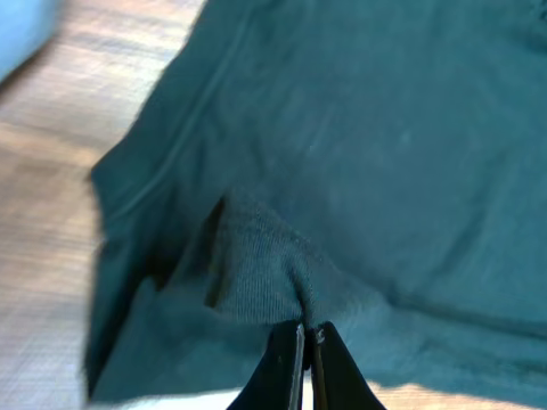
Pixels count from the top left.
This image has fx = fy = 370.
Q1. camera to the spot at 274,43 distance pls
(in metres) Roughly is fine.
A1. Roughly 0.19 metres from the viewpoint.

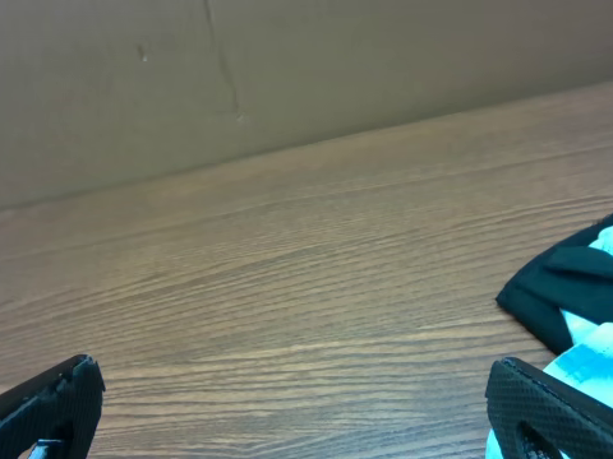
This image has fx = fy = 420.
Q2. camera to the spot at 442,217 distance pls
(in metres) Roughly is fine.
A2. Roughly 0.41 metres from the viewpoint.

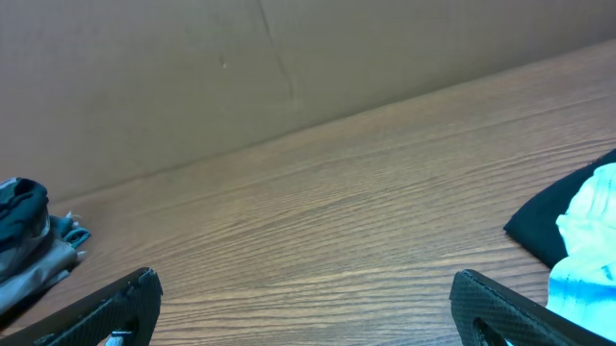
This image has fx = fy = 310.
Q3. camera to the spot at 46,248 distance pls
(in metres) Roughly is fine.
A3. Roughly 0.49 metres from the viewpoint.

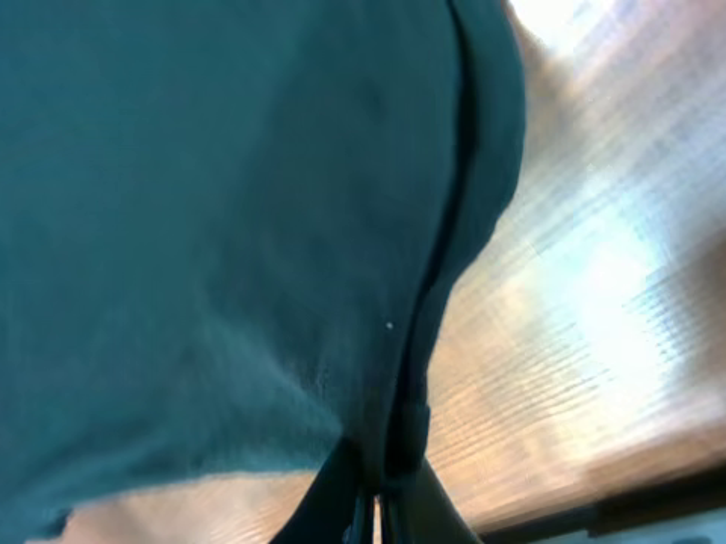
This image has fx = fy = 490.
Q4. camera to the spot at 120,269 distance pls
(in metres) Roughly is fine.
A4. Roughly 0.29 metres from the viewpoint.

